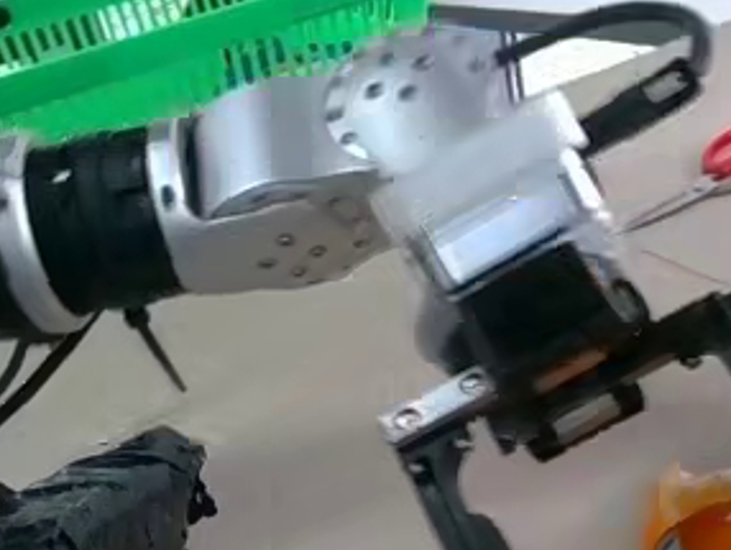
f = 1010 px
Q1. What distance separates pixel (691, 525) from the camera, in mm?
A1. 250

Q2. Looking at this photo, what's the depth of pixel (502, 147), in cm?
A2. 25.3

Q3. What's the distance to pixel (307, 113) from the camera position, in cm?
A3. 29.6

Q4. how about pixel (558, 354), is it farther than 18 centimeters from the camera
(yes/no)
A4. yes

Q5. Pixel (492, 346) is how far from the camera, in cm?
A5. 24.8

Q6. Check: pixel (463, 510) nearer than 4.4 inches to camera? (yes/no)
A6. no

